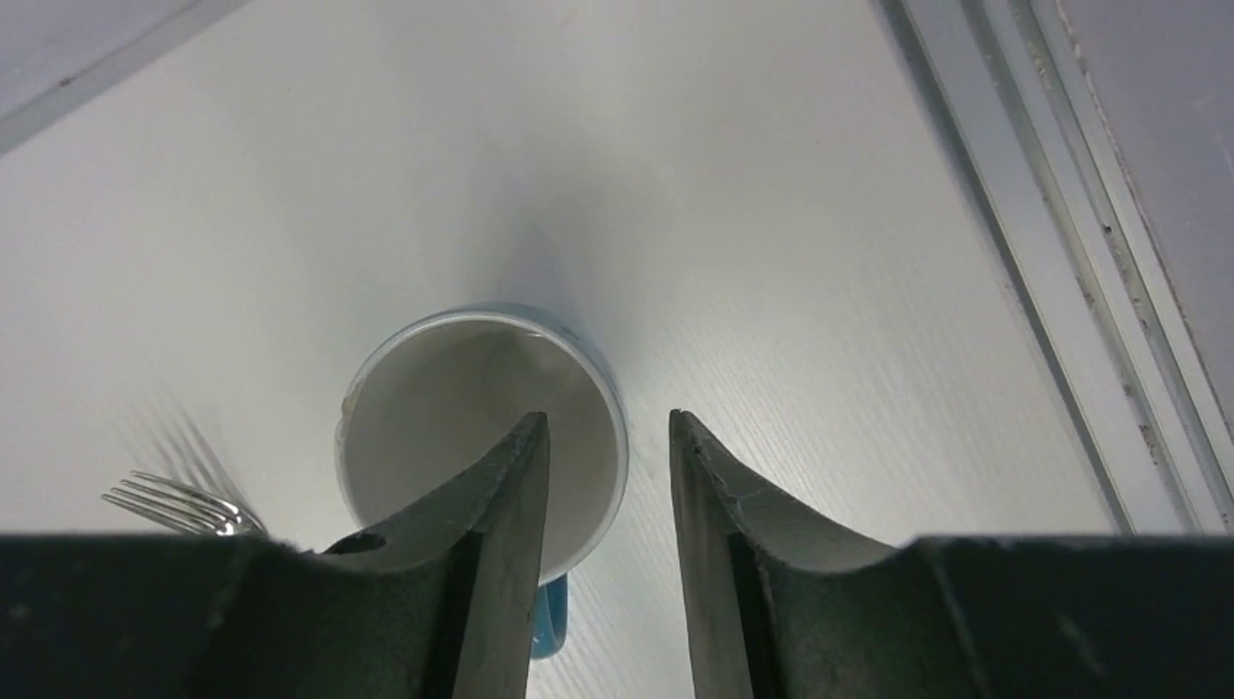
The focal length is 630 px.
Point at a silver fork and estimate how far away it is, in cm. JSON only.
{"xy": [178, 506], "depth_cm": 28.6}
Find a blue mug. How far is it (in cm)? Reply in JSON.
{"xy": [482, 364], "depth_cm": 26.5}
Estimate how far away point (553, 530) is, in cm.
18.8
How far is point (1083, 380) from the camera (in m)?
0.28
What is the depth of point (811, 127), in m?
0.26
